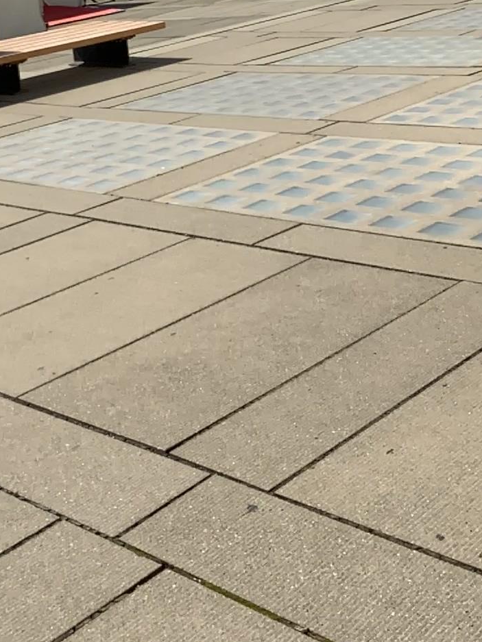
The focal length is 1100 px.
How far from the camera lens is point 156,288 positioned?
4.71 metres

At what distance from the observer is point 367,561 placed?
2.69 metres

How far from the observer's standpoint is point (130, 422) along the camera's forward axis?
3493 mm

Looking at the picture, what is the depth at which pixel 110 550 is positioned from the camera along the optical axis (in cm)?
284

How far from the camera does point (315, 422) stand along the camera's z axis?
339 cm

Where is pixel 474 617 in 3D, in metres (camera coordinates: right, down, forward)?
(0.50, 0.64, 2.46)

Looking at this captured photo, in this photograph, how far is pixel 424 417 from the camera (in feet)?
11.0

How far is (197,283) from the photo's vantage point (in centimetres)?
472

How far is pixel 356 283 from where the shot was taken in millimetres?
4516

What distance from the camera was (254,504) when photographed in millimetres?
2980
